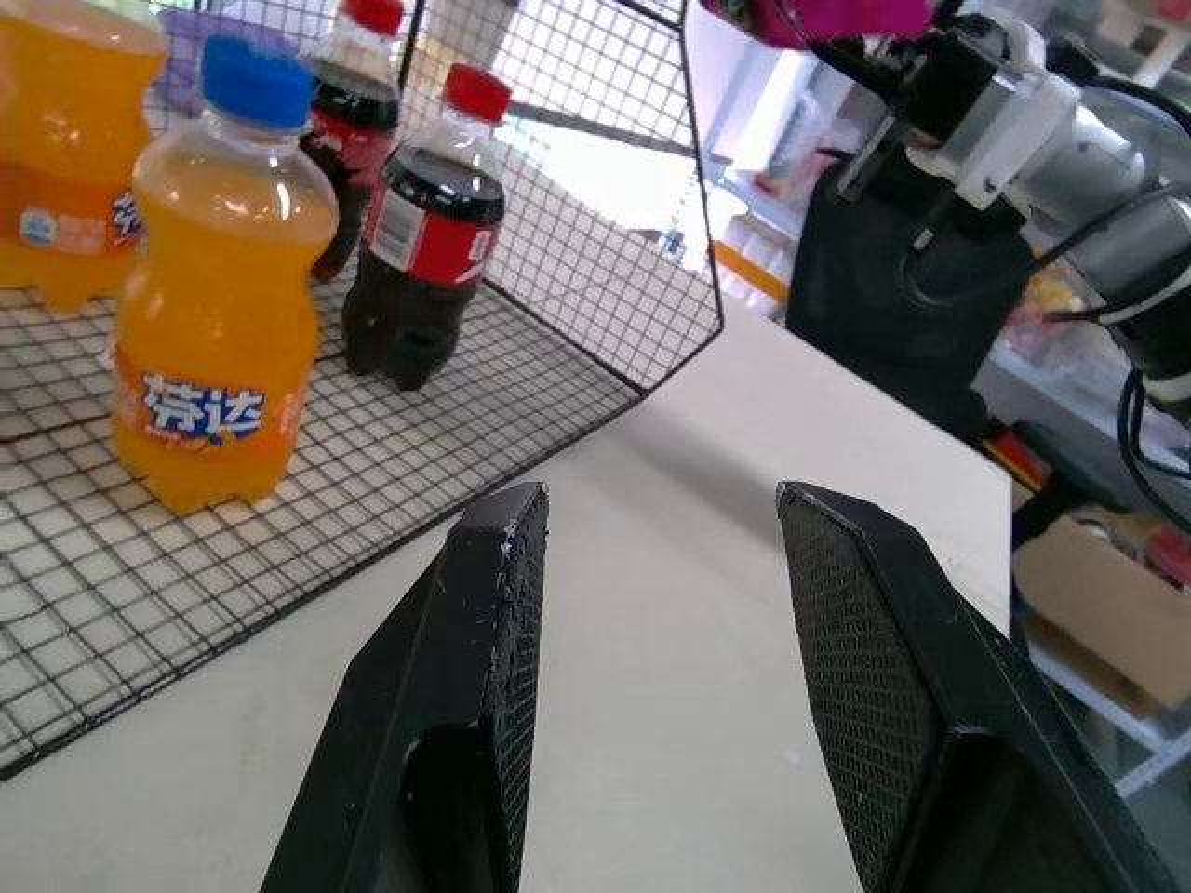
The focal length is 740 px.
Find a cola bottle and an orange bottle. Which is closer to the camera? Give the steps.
Cola bottle: at (436, 214), depth ~ 32.1 cm
Orange bottle: at (216, 324), depth ~ 22.3 cm
Comparison: 22.3 < 32.1
Closer: orange bottle
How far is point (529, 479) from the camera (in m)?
0.365
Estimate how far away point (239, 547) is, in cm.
26.3
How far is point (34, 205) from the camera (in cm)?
27.6
